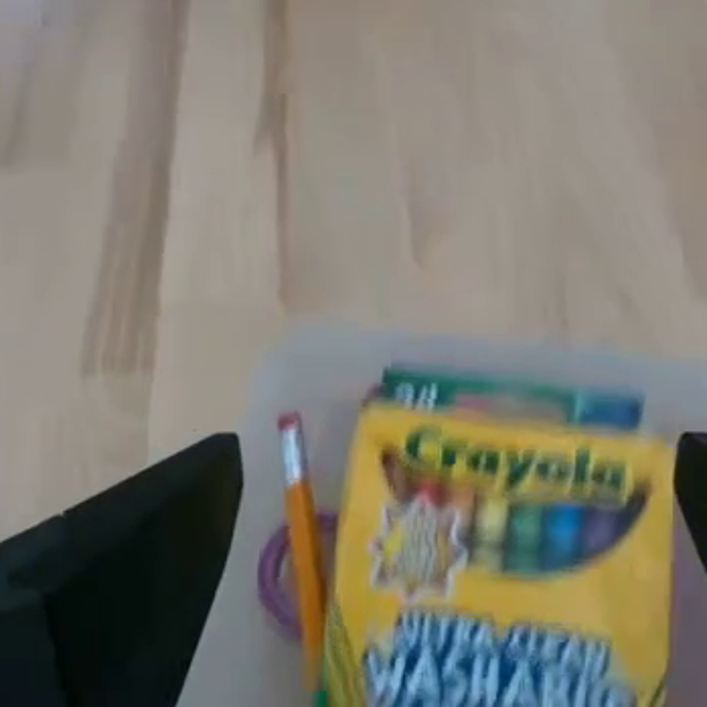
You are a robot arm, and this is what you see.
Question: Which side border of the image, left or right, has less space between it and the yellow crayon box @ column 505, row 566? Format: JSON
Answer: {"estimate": "right"}

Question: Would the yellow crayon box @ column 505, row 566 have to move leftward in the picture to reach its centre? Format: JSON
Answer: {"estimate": "yes"}

